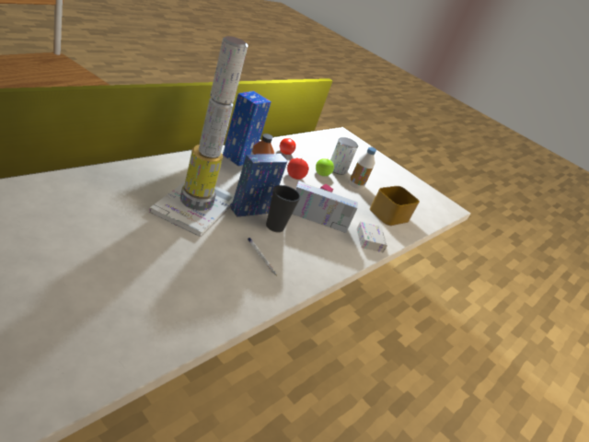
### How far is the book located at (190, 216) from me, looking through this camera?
About 3.8 feet from the camera.

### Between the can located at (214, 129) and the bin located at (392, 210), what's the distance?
Around 2.0 feet.

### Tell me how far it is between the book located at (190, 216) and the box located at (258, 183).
They're about 0.6 feet apart.

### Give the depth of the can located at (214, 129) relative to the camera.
The camera is 3.5 feet from the can located at (214, 129).

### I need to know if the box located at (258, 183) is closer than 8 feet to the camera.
yes

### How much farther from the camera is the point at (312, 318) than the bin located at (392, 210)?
Estimated 1.6 feet.

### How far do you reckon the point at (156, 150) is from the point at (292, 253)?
I get 2.1 feet.

